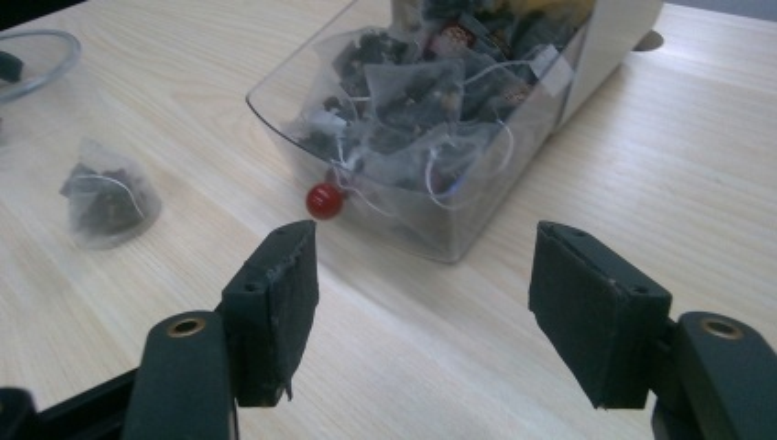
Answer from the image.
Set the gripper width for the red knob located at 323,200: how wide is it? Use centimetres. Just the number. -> 1.7
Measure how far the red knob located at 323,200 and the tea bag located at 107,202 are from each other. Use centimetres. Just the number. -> 11.7
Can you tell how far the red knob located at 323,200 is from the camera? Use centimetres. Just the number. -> 18.2
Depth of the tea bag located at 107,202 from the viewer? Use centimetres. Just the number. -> 20.4
